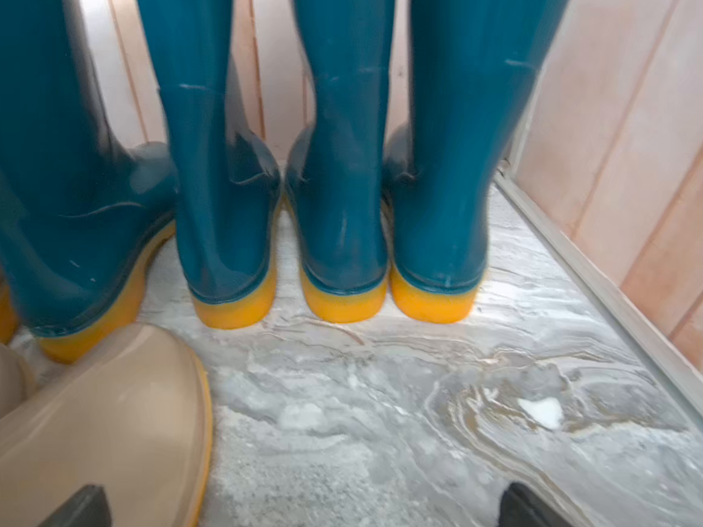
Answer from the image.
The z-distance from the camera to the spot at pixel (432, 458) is 8.2 in.
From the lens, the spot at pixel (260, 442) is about 8.1 in away.
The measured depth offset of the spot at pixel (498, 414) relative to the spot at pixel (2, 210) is 2.2 in.
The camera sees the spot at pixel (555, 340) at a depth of 10.7 in.
